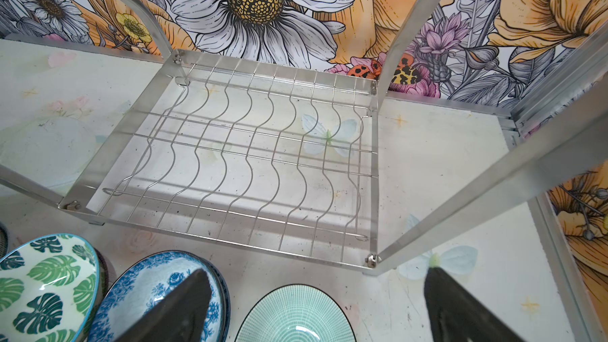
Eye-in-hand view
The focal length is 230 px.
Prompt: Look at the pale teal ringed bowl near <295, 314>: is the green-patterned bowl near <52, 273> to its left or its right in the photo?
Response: Left

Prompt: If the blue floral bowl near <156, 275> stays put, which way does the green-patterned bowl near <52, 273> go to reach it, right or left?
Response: Right

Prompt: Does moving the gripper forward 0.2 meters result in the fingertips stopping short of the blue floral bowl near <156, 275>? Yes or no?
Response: No

